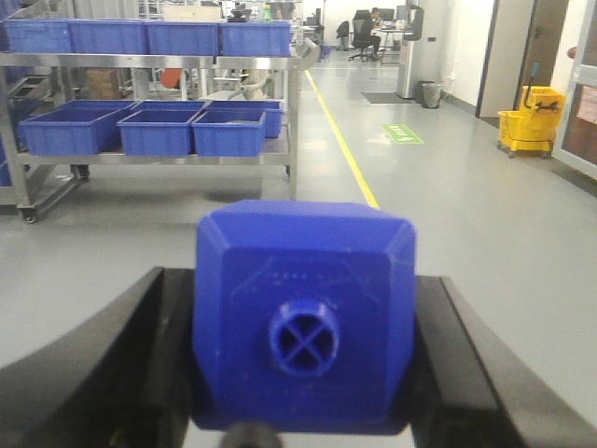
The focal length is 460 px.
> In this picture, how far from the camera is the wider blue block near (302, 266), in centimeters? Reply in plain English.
Depth: 8.6 centimetres.
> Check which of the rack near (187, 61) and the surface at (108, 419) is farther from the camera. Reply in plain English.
The rack near (187, 61), it's more distant.
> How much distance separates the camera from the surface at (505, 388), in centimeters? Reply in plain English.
Around 7.3 centimetres.
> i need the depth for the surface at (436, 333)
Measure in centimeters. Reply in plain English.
Approximately 8.9 centimetres.
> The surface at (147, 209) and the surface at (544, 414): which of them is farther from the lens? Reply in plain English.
It's the surface at (147, 209).
